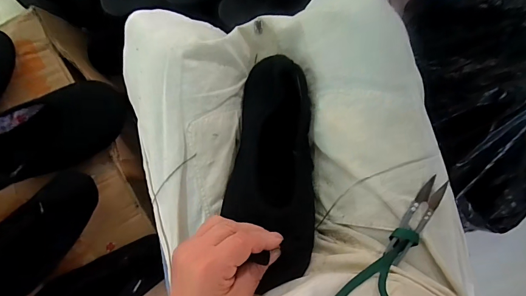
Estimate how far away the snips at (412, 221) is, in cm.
35.6
